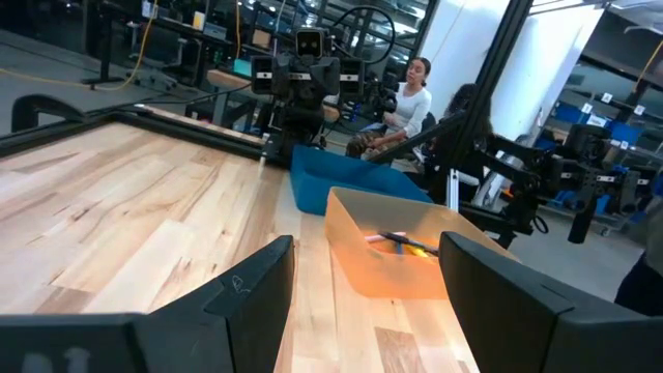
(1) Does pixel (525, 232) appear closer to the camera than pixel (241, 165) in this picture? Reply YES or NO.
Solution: NO
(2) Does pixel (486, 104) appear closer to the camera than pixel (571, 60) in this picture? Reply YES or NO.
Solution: YES
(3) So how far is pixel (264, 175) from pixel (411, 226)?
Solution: About 302 mm.
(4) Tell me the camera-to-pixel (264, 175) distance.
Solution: It's about 671 mm away.
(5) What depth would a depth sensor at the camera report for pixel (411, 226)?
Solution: That's 613 mm.
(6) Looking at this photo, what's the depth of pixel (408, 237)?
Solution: 608 mm or so.
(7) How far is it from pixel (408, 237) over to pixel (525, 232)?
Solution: My estimate is 438 mm.
